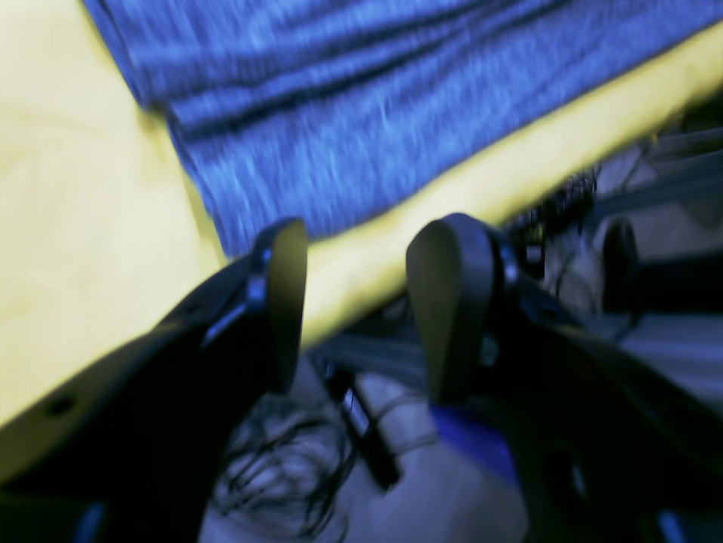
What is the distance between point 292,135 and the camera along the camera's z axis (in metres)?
0.189

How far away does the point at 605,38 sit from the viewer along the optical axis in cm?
25.4

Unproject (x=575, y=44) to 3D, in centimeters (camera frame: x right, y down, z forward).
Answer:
(13.1, -13.9, 24.5)

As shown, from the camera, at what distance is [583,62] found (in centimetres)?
24.5

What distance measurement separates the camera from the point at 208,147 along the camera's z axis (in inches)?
6.93

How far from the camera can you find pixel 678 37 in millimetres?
277

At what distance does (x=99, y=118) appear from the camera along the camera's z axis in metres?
0.165

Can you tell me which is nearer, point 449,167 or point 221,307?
point 221,307

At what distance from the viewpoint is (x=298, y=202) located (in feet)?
0.589

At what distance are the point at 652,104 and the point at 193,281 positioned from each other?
309 mm

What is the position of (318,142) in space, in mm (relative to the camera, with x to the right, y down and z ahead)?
(-20, -60, 192)

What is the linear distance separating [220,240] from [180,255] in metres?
0.017

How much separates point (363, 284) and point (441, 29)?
0.143 meters

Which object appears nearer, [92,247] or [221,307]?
[221,307]

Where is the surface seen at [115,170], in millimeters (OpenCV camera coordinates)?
(-97, -40, 167)

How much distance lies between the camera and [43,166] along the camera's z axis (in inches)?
6.29

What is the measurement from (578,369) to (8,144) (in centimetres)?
19.9

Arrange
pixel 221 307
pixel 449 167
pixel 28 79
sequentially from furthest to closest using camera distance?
pixel 449 167 → pixel 28 79 → pixel 221 307

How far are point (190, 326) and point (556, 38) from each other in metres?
0.268

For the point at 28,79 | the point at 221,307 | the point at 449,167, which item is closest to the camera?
the point at 221,307

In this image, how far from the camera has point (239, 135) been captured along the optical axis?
18.1cm

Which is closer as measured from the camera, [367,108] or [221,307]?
[221,307]

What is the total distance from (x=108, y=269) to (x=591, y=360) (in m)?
0.171
